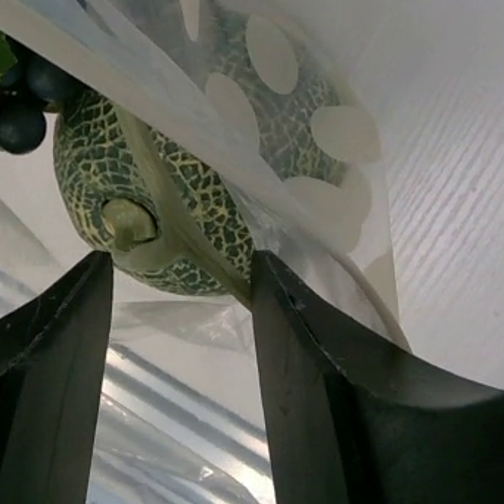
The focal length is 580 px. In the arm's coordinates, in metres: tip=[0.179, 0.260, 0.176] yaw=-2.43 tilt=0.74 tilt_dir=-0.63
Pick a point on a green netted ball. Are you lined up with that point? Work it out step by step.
Green netted ball: at (164, 193)
Where the gripper would land if it went straight down: (189, 248)
Gap right in the picture ≈ -0.006 m
Gap up in the picture ≈ 0.016 m
Picture right, in the arm's axes = (cos(yaw), sin(yaw)) = (cos(-2.43), sin(-2.43)) = (-0.757, -0.653)
Picture up, in the arm's axes = (-sin(yaw), cos(yaw)) = (0.653, -0.757)
Move = gap right * picture right + gap up * picture up = -0.006 * (-0.757, -0.653) + 0.016 * (0.653, -0.757) = (0.015, -0.008) m
New position = tip + move = (0.179, 0.260) + (0.015, -0.008) = (0.194, 0.252) m
Length of the move = sqrt(0.015^2 + (-0.008)^2) = 0.017 m
Lined up (within 0.02 m)? 0.017 < 0.02, so yes
